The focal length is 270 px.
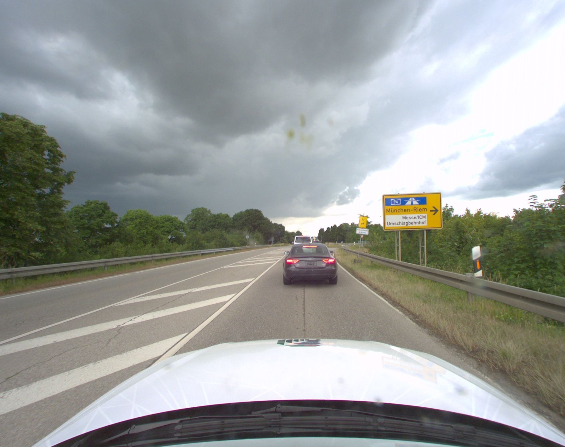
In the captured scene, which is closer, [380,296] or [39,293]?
[380,296]

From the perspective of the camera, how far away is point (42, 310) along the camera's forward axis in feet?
20.5

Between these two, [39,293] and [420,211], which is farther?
[420,211]

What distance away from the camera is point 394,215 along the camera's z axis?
11.0 metres

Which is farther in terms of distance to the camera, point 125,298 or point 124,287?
point 124,287

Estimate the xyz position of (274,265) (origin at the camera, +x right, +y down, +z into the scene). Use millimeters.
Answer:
(-462, 2549, 16363)

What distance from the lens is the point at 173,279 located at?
34.8 feet

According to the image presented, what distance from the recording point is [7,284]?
8.76 m

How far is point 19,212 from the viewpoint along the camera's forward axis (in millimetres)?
12978

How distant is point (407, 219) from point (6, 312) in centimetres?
1238

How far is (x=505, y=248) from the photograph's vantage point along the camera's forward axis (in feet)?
21.6

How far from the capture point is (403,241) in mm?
36495

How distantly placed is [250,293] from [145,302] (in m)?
2.68

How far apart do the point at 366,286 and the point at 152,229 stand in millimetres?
56148

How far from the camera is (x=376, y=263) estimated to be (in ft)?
41.5

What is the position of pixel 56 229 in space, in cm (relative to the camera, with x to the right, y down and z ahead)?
(-1129, 35, 1395)

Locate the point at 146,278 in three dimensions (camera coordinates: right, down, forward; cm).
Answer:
(-558, 227, 1121)

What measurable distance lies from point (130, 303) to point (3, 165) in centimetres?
1272

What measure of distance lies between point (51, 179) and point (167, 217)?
5628 cm

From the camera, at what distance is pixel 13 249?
12.1m

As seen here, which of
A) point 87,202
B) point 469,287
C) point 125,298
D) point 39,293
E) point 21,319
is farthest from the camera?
point 87,202

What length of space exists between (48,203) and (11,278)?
986 centimetres

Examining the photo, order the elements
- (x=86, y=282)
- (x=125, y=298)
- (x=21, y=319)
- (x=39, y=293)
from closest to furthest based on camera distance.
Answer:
(x=21, y=319) < (x=125, y=298) < (x=39, y=293) < (x=86, y=282)
